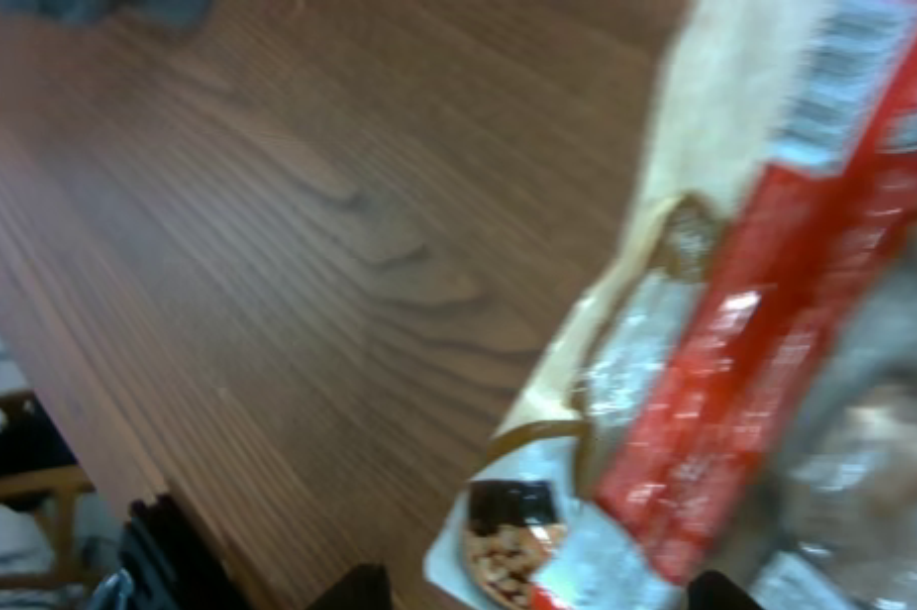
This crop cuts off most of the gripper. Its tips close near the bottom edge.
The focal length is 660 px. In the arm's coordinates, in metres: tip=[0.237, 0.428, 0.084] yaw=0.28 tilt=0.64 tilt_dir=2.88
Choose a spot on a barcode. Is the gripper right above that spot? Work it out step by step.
Barcode: pixel (863, 41)
Spot straight below the gripper: (684, 497)
Gap right in the image ≈ 0.030 m
Gap up in the image ≈ 0.090 m
Image right, in the arm's axes = (cos(yaw), sin(yaw)) = (cos(0.28), sin(0.28)) = (0.961, 0.276)
Image up, in the arm's axes = (-sin(yaw), cos(yaw)) = (-0.276, 0.961)
Move = gap right × image right + gap up × image up = 0.030 × (0.961, 0.276) + 0.090 × (-0.276, 0.961) = (0.004, 0.095) m
Goal = tip + move = (0.237, 0.428) + (0.004, 0.095) = (0.241, 0.523) m
Distance to move = √(0.004² + 0.095²) = 0.095 m
Lined up (within 0.02 m)? 0.095 ≥ 0.02, so no
